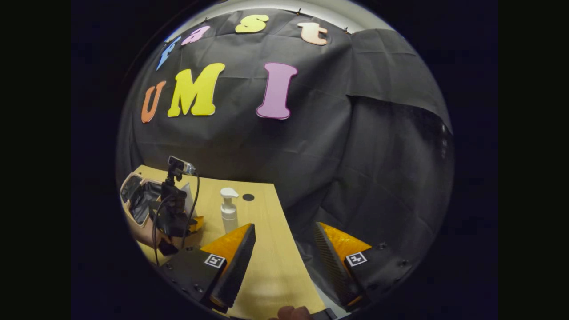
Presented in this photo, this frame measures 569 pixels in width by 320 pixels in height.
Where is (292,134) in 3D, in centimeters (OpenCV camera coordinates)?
(5.1, -22.5, 71.7)

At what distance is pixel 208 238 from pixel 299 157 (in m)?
0.616

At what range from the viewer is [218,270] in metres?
0.054

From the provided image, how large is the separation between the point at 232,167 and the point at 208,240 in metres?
0.454

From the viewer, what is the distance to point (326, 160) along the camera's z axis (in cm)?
82.4

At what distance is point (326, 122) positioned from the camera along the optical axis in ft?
2.403

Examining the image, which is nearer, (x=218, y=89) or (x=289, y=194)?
(x=218, y=89)

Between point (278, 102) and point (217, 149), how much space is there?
396 millimetres

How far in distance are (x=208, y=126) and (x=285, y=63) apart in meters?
0.526

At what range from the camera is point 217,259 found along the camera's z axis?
2.52 inches

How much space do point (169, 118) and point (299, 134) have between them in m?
0.714

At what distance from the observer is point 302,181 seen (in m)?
0.848

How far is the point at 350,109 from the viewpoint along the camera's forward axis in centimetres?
70.7

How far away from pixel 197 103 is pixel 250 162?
1.474ft

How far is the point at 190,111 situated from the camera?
1.825 ft

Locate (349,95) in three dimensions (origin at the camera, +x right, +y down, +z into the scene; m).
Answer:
(0.394, -0.519, 0.678)

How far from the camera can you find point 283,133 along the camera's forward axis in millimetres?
703

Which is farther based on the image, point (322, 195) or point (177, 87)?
point (322, 195)

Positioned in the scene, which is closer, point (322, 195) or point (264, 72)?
point (264, 72)

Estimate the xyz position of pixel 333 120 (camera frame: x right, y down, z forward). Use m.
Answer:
(0.284, -0.338, 0.735)

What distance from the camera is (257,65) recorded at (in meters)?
0.514
